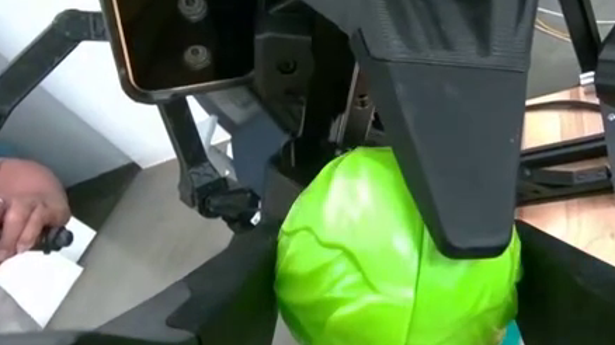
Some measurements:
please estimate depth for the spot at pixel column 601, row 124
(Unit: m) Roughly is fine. about 0.52 m
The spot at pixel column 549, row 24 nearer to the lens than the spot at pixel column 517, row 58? no
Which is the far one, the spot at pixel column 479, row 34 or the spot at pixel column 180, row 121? the spot at pixel column 180, row 121
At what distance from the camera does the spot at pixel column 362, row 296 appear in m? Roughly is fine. about 0.08 m
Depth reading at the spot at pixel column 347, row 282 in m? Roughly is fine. about 0.08 m
